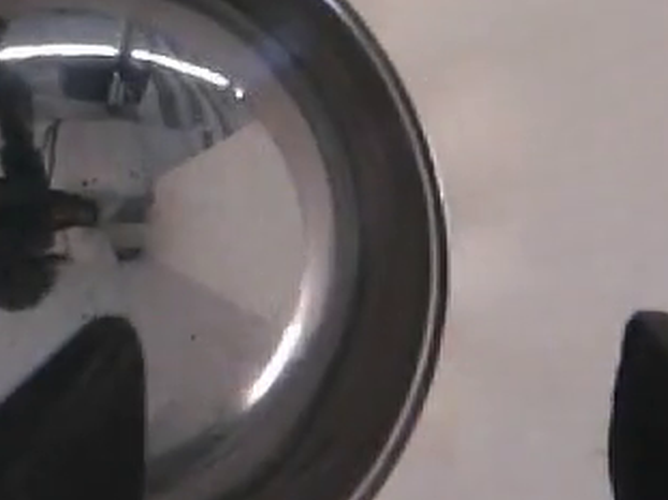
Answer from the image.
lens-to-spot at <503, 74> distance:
9.4 in
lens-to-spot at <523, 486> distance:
10.0 in
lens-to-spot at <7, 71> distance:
7.5 in
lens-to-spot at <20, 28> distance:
7.2 in
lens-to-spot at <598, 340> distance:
9.8 in
